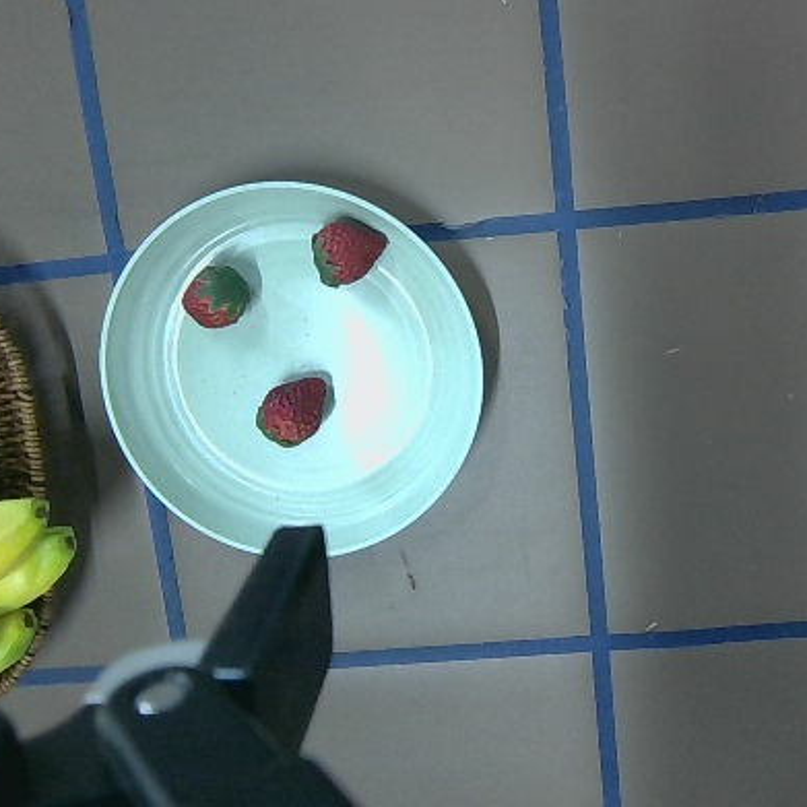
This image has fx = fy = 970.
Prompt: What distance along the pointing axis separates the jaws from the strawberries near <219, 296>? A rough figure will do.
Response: 0.32 meters

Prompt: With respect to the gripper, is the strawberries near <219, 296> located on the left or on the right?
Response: left

